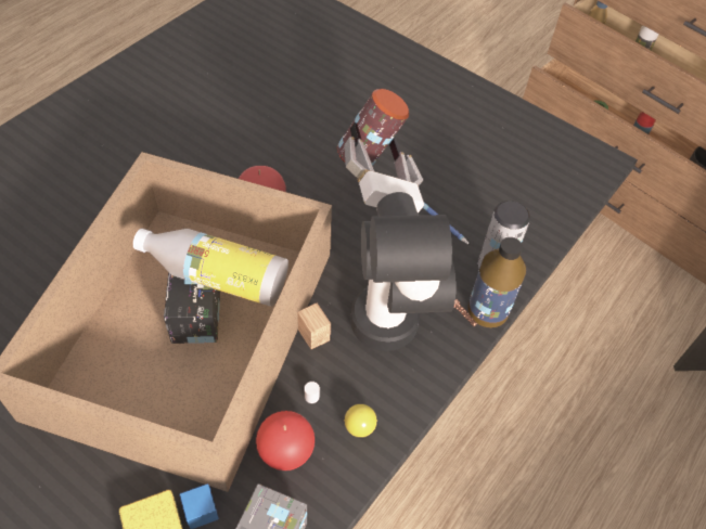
Say whether the box at 191,311 sits closer to the lens than pixel 135,434 does.
[a] Yes
[b] No
Answer: [b]
Calculate the distance from the box at 191,311 to the can at 377,123.
[a] 397mm
[b] 718mm
Answer: [a]
depth from camera for the can at 377,123
[a] 1130mm
[b] 603mm
Answer: [a]
Is the distance from the camera to the ball at 360,420 greater than the distance to pixel 392,136?
[a] Yes
[b] No
Answer: [b]
please estimate depth for the cube at 199,506
[a] 1308mm
[b] 899mm
Answer: [b]
Which of pixel 38,318 and pixel 10,71 is at the greater distance from the camera?
[a] pixel 10,71
[b] pixel 38,318
Answer: [a]
Pixel 155,121 — depth?
[a] 2855mm
[b] 6138mm
[c] 1328mm
[d] 618mm
Answer: [c]
